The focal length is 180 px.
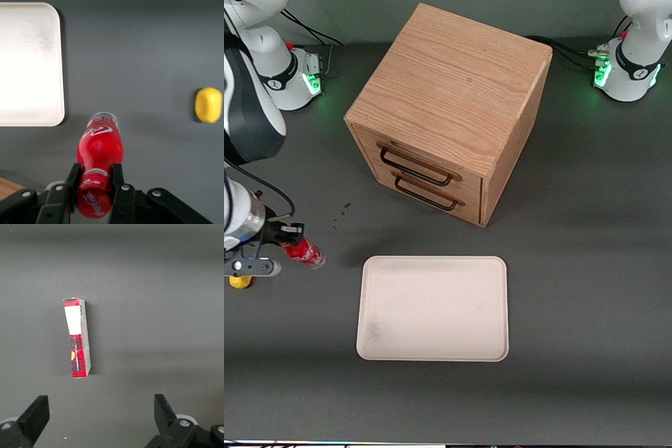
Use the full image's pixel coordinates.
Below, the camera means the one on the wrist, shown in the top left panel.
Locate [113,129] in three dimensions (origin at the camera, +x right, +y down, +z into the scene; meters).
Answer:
(0.001, 0.020, 0.205)

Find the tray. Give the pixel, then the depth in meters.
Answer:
(5, 65), 0.399 meters

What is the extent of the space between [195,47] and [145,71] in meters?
0.123

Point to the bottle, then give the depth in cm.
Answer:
(100, 147), 17.1 cm

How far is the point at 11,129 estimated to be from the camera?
1.423ft

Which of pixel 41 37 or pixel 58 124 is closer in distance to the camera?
pixel 41 37

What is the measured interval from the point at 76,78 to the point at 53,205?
1.160ft

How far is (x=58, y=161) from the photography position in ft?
1.503

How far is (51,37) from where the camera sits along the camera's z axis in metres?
0.390

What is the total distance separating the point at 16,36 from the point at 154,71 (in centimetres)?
31.8

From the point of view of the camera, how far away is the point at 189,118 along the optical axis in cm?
44.6

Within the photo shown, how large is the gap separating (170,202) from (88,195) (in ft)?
0.175

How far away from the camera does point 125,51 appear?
0.403 metres

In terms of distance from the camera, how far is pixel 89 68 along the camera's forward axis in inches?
16.09

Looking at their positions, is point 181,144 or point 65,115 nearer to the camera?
point 65,115

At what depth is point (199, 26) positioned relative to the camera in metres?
0.399

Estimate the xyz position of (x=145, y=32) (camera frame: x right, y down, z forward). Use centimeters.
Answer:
(7.2, -17.4, 39.6)

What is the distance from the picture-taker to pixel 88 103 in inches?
16.80

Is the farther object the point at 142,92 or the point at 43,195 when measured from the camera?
the point at 142,92
